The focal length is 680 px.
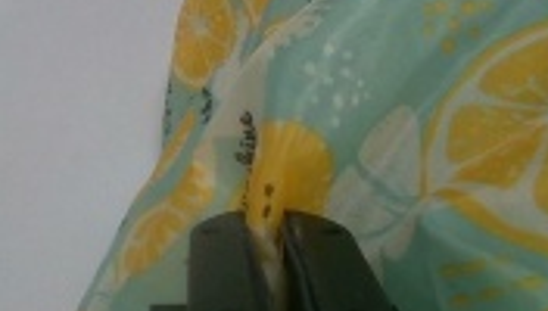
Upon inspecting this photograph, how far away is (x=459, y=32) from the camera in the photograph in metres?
0.127

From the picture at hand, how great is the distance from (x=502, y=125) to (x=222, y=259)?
0.056 m

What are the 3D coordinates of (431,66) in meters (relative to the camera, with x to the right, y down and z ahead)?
(0.027, -0.015, 0.125)

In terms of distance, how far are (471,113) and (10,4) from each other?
0.943ft

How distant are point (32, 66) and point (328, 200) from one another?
0.259 metres

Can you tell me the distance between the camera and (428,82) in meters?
0.125

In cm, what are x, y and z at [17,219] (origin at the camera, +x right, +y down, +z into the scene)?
(-12.3, 3.0, 31.2)

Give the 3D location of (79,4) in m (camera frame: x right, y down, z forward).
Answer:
(-0.103, -0.079, 0.354)

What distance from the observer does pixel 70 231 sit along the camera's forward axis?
1.042ft

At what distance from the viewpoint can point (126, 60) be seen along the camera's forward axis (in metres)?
0.352

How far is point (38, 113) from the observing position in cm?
33.1

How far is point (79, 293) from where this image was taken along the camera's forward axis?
12.21 inches

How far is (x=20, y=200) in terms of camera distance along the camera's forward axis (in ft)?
1.034

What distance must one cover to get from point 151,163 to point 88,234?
1.89 inches

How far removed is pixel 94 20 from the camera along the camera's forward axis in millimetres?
354

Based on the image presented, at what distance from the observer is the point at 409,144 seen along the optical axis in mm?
123
